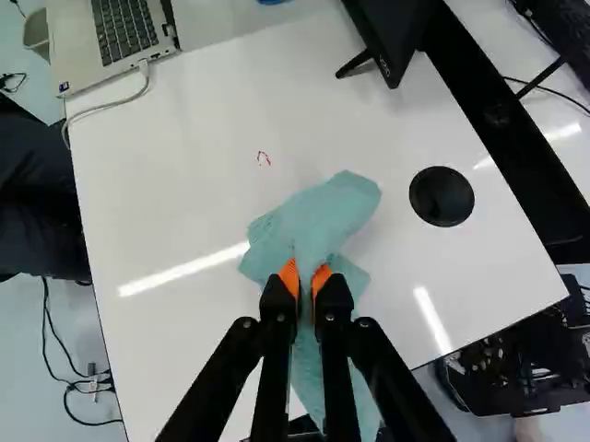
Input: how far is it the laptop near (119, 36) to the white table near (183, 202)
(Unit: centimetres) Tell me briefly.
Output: The distance is about 33.6 cm.
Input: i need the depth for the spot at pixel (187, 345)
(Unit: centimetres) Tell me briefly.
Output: Depth: 27.8 cm.
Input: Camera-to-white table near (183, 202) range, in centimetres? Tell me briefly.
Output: Estimated at 31.7 cm.
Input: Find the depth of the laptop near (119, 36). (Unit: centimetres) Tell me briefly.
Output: It's 36.7 cm away.
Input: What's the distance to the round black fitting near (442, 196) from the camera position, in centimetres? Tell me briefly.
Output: I'd estimate 30.8 cm.
